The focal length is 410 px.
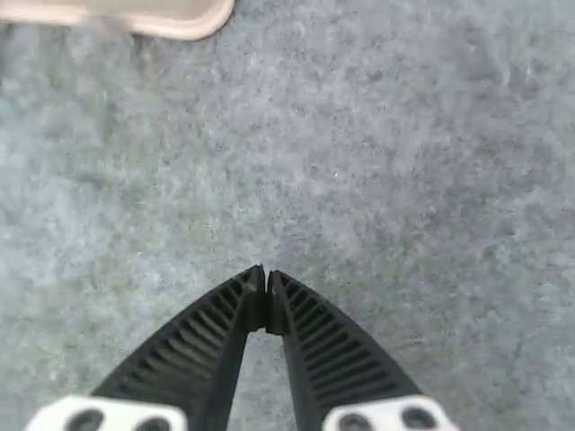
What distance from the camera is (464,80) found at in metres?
0.16

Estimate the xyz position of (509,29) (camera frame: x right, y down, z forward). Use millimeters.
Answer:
(87, -70, 157)

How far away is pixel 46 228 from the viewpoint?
0.16m

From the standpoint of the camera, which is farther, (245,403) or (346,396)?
(245,403)

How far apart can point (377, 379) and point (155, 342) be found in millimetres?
51

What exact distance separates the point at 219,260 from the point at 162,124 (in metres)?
0.06

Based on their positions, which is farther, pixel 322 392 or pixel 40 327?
pixel 40 327

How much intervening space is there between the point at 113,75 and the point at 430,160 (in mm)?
127

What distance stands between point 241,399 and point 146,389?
0.222ft

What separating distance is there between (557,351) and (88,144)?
0.19 metres

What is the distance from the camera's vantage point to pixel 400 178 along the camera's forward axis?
152mm

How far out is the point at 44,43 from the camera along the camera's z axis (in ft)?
0.55

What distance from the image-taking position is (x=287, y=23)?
16.2cm

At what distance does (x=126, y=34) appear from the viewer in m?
0.16

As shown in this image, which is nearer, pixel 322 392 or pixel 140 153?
pixel 322 392

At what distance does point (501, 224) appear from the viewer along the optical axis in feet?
0.49

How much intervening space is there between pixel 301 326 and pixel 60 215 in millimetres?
106

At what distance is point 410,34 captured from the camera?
0.523 feet

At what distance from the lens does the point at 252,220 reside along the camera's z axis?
5.98 inches

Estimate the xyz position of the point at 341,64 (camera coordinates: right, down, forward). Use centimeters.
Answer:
(2.3, -5.8, 15.9)

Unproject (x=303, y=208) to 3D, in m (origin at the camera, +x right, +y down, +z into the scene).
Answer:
(0.007, -0.001, 0.151)
